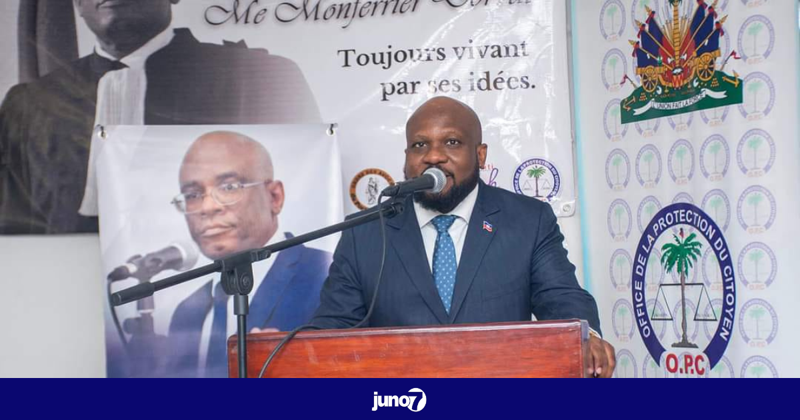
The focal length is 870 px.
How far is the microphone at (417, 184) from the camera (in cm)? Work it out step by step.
Edges: (382, 191), (446, 185)
True size across the view ≈ 16.1 cm
Apparent size = √((446 − 382)² + (191 − 185)²) = 64 px
Distance from the camera = focal length × true size / apparent size = 870 × 16.1 / 64 = 218.9 cm
